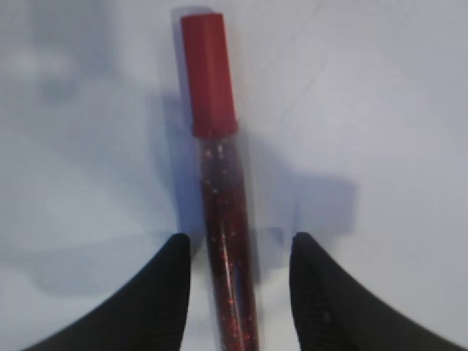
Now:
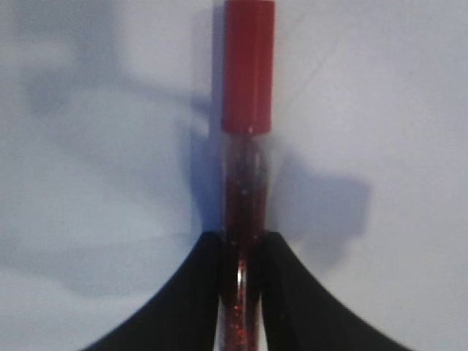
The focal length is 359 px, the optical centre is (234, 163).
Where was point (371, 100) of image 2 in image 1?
[359, 110]
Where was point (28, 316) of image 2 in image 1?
[29, 321]
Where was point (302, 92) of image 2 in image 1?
[293, 103]
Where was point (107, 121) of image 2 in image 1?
[108, 131]
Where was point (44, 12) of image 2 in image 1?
[49, 29]
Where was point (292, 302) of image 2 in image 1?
on the gripper
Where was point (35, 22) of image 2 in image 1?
[40, 38]
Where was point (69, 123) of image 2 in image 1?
[71, 133]
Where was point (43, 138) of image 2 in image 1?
[46, 147]
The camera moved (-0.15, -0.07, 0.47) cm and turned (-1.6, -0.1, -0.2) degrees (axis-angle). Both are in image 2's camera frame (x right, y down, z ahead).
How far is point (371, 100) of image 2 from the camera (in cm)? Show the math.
Match in image 1: (359, 110)
Lens distortion: small
Corrected for the turn = (359, 110) rotated by (1.6, 0.1, 0.2) degrees = (360, 100)
Disparity in x = 360 − 371 = -11 px
Pixels from centre = 360 − 234 = 126 px
Depth = (focal length × move right − pixels from centre × move ahead) ÷ disparity = (359 × (-0.15) − 126 × 0.47) ÷ (-11) = (-53.85 − 59.22) ÷ (-11) = -113.07 ÷ (-11) = 10.3 cm
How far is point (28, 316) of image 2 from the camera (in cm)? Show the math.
Match in image 1: (29, 321)
Lens distortion: small
Corrected for the turn = (29, 321) rotated by (1.6, 0.1, 0.2) degrees = (32, 308)
Disparity in y = 308 − 316 = -8 px, too small to triangulate
Depth ≈ 12.5 cm
